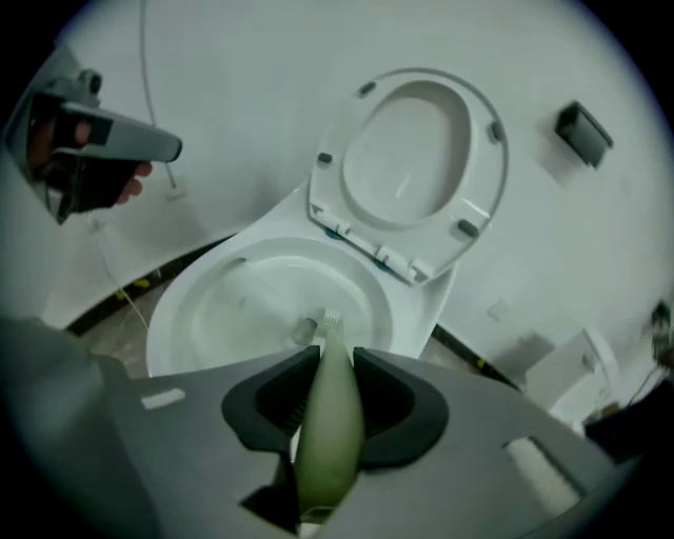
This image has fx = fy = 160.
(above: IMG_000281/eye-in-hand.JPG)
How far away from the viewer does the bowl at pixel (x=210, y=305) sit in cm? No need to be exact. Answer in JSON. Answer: {"estimate_cm": 24}
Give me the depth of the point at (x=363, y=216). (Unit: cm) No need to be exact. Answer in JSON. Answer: {"estimate_cm": 30}
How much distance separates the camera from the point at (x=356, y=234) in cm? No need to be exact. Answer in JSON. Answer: {"estimate_cm": 33}
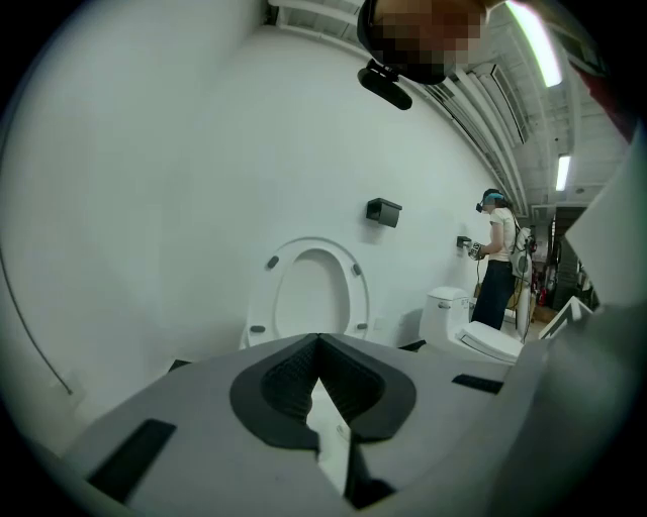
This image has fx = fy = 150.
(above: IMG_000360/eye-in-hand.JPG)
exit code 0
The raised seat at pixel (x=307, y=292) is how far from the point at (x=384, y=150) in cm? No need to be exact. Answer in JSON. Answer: {"estimate_cm": 100}
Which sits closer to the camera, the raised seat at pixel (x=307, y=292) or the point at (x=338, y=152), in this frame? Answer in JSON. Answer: {"estimate": "raised seat at pixel (x=307, y=292)"}
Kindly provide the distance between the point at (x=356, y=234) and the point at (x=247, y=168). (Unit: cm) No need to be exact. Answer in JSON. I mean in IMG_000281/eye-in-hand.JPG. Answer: {"estimate_cm": 64}
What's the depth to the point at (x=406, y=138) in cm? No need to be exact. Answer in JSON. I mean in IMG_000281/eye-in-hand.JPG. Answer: {"estimate_cm": 24}
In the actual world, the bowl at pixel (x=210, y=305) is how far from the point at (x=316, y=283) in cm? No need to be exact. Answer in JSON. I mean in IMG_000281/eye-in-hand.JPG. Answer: {"estimate_cm": 22}
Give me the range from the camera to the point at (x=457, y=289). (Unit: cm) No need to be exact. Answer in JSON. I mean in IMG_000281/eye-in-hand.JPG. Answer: {"estimate_cm": 56}
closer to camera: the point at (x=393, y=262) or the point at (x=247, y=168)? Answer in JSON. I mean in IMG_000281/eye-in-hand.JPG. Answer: {"estimate": "point at (x=393, y=262)"}
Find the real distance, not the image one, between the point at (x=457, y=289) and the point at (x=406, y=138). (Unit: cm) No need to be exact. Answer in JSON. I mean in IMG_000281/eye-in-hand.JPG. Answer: {"estimate_cm": 59}
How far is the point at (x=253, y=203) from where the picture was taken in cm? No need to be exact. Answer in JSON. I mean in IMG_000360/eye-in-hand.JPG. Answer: {"estimate_cm": 64}
